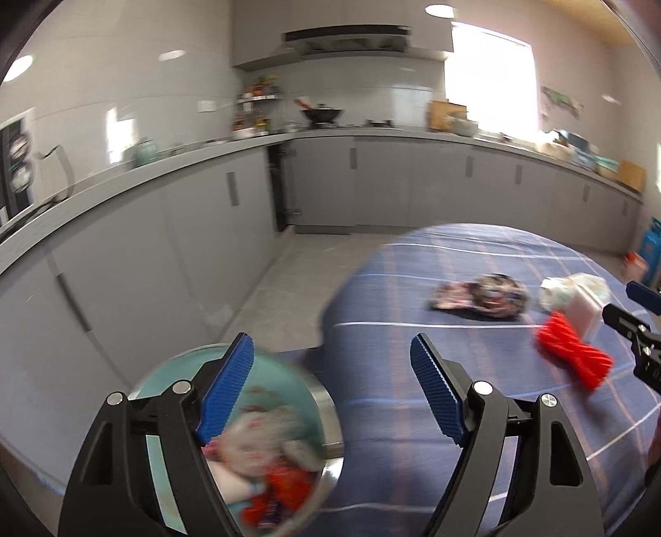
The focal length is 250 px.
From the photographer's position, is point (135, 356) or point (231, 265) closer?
point (135, 356)

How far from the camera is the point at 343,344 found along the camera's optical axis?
242mm

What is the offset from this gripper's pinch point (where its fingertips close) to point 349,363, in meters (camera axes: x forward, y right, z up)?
(0.088, 0.017, -0.048)

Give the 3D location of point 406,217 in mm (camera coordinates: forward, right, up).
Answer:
(1786, 556, 399)

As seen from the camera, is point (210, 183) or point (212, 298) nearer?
point (210, 183)

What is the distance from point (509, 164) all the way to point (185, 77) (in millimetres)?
2313

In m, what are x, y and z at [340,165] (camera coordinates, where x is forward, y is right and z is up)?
(1.658, 0.068, 0.735)

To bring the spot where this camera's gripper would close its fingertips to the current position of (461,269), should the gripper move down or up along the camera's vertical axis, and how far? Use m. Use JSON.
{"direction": "up", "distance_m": 0.038}

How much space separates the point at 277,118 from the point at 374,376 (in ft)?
7.884

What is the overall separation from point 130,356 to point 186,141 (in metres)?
1.380

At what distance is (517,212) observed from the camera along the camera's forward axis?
156.8 cm

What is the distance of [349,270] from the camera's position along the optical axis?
152.3 cm

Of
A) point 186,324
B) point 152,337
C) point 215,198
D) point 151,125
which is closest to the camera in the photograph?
point 152,337

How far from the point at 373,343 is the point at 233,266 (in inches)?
38.08

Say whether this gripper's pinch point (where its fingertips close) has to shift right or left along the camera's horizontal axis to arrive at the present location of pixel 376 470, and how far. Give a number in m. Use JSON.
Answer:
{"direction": "right", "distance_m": 0.031}

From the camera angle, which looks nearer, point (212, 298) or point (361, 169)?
point (212, 298)

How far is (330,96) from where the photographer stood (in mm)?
1849

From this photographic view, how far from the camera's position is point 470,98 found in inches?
63.60

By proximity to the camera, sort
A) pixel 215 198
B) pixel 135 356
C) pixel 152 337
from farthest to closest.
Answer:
pixel 215 198 → pixel 152 337 → pixel 135 356

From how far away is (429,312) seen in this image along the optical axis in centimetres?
27.2

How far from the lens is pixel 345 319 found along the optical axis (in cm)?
27.1

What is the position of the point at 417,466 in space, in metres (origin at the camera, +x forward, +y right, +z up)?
(0.128, 0.059, -0.131)

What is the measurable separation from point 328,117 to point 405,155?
2.158ft

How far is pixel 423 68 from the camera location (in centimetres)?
157.4

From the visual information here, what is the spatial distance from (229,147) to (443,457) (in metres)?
1.100

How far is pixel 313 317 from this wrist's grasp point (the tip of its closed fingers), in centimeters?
107.1

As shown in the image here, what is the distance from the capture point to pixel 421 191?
166.3 cm
